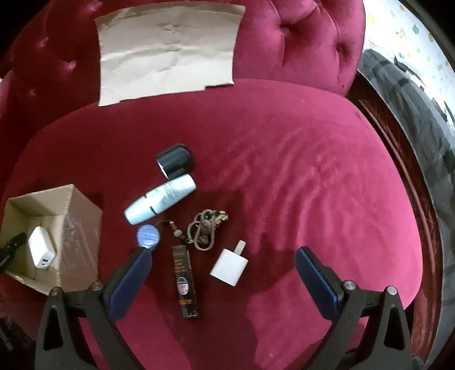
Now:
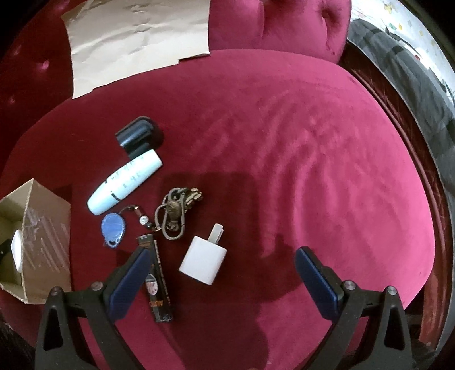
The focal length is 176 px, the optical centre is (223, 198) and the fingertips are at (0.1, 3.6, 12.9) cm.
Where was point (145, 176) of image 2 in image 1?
[181, 197]
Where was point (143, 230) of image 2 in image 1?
[176, 241]
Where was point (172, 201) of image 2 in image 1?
[205, 220]
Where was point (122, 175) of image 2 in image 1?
[162, 193]
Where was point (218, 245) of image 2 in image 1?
[241, 256]
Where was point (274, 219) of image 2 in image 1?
[282, 240]
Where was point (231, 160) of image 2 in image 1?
[251, 189]
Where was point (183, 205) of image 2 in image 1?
[213, 224]
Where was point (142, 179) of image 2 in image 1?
[179, 199]
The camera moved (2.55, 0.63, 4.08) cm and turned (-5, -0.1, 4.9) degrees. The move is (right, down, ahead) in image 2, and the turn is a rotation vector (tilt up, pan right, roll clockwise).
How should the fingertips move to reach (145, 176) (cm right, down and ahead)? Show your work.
Same point in image 1: (181, 197)
Lens distortion: too large to triangulate
Estimated depth ≈ 15.3 cm
Right of the camera ≈ -7.4 cm
Down from the camera ≈ -2.0 cm
From the fingertips = (right, down, depth) - fingertips = (-7.4, -2.0, 15.3) - (0.1, 3.6, 12.9) = (-7.5, -5.6, 2.4) cm
If I closed now, would that point be between the fingertips? no
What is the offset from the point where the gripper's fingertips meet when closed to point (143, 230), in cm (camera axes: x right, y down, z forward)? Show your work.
Same point in image 1: (176, 241)
Lens distortion: too large to triangulate
Estimated depth ≈ 14.8 cm
Right of the camera ≈ -7.4 cm
Down from the camera ≈ 3.0 cm
From the fingertips = (right, down, depth) - fingertips = (-7.4, 3.0, 14.8) - (0.1, 3.6, 12.9) = (-7.5, -0.6, 1.9) cm
If I closed now, would that point be between the fingertips? no
